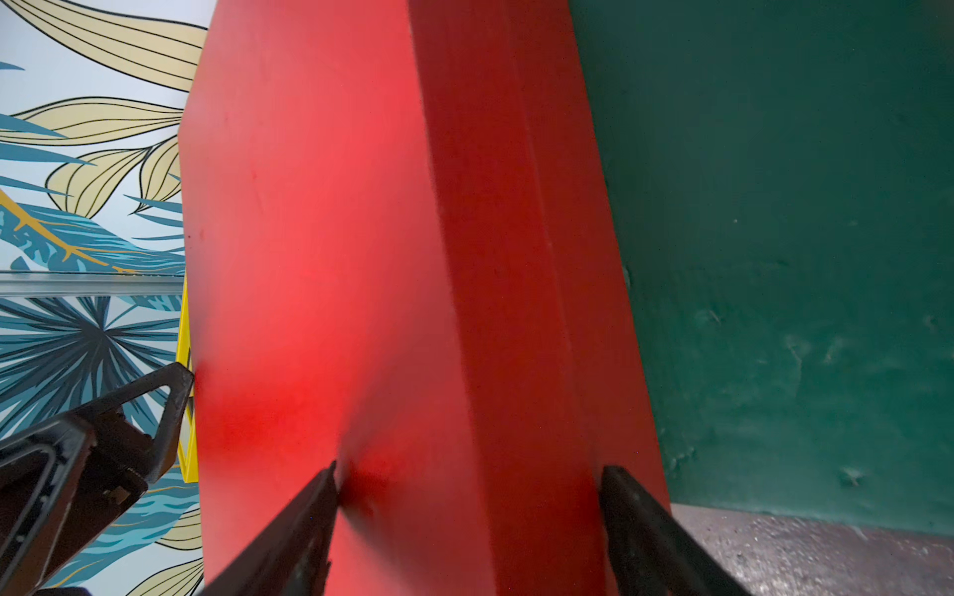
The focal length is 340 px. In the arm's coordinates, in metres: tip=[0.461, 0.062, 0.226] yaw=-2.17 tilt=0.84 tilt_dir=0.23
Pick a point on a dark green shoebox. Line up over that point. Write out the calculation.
Dark green shoebox: pixel (775, 232)
Where the gripper would land: (471, 484)
Error right in the picture: about 0.071 m
Error up in the picture: about 0.074 m
Picture right, in the arm's axes = (cos(yaw), sin(yaw)) = (cos(-2.17), sin(-2.17)) = (-0.564, -0.826)
Picture up, in the arm's axes = (-sin(yaw), cos(yaw)) = (0.826, -0.564)
Move = error right * picture right + error up * picture up = 0.071 * (-0.564, -0.826) + 0.074 * (0.826, -0.564) = (0.021, -0.100) m
Goal = tip + move = (0.461, 0.062) + (0.021, -0.100) = (0.482, -0.038) m
Distance to move = sqrt(0.021^2 + (-0.100)^2) = 0.102 m
Already lined up (within 0.02 m)? 0.102 >= 0.02, so no
